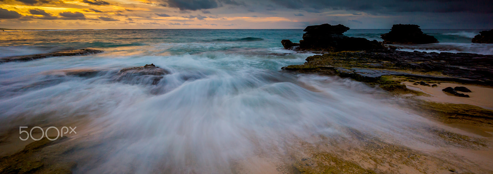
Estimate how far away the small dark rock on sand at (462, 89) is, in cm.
378.5
